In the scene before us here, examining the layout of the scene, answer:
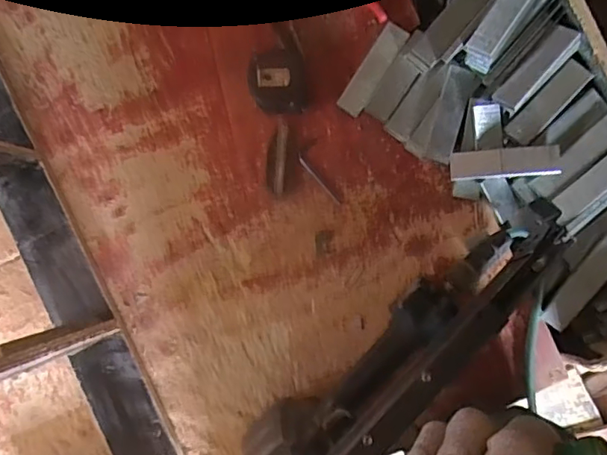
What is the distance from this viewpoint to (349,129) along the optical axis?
57.0cm

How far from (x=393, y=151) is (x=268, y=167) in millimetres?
134

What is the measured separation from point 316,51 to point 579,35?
257mm

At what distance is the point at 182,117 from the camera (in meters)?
0.592

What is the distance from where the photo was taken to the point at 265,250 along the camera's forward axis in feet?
1.918

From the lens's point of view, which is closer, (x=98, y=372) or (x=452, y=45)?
(x=452, y=45)

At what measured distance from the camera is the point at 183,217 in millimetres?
592

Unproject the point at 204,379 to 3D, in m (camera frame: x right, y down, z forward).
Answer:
(-0.110, 0.170, 0.597)

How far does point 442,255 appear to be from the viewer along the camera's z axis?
56.7 cm

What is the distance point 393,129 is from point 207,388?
349mm

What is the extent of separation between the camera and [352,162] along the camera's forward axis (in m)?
0.572

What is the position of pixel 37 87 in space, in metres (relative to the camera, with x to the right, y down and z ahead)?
(-0.305, -0.161, 0.609)

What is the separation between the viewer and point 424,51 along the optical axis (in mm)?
545

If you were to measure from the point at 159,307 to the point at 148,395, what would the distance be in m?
0.097

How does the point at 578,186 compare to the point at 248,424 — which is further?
the point at 248,424

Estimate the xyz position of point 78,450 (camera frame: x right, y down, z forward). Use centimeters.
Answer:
(-26.0, 25.9, 61.5)

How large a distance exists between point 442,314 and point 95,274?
0.375m

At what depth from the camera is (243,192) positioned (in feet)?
1.921

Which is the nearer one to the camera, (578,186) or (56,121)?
(578,186)

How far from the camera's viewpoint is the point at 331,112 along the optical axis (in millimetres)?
572

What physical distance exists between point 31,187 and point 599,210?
59.4 centimetres
